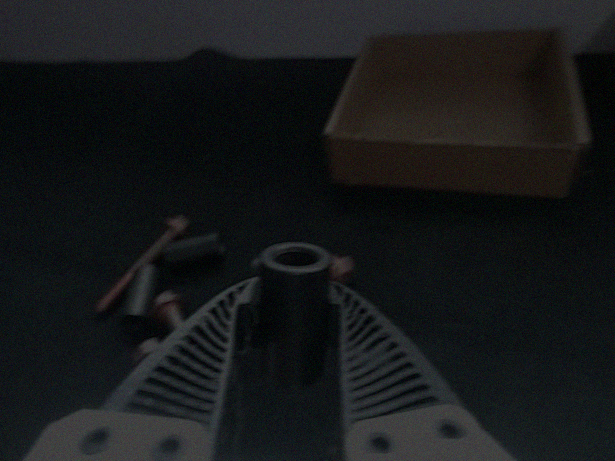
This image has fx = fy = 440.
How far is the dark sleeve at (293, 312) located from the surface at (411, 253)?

approx. 16.1 centimetres

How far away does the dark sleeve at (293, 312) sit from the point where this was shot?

approx. 11.6 centimetres

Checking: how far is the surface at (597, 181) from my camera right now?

approx. 27.0 centimetres

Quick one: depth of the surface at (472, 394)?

approx. 19.8 centimetres

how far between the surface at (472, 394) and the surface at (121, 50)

approx. 50.2 centimetres

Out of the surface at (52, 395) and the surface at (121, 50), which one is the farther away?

the surface at (121, 50)

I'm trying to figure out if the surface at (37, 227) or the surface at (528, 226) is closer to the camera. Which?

the surface at (528, 226)

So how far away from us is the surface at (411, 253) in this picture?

approx. 26.2 centimetres

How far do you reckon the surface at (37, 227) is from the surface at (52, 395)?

approx. 16.1 centimetres

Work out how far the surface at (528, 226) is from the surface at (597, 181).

approx. 5.8 centimetres

